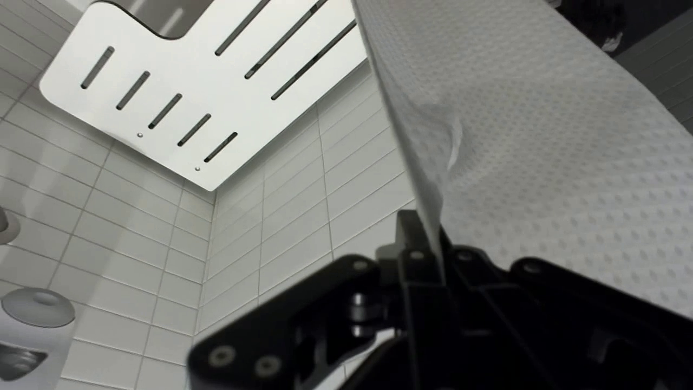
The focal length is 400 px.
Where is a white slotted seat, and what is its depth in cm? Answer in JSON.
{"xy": [163, 92], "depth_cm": 104.8}
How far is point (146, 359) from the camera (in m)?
0.930
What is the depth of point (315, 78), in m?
1.065
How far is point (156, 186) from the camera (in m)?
1.204
